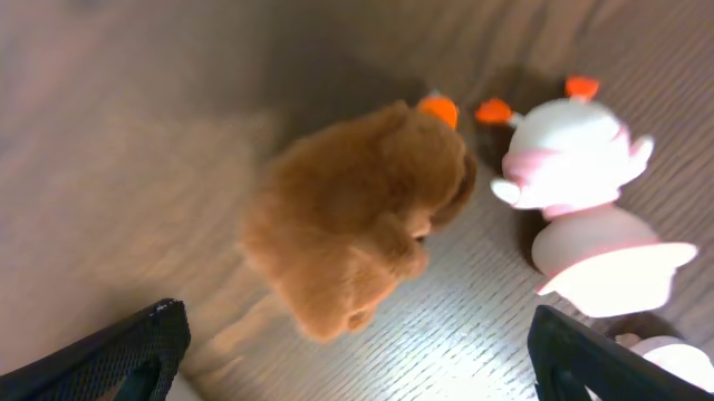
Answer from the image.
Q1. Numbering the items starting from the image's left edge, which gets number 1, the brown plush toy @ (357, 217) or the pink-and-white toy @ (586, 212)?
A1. The brown plush toy.

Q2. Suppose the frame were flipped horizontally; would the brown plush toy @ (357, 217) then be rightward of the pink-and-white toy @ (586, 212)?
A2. Yes.

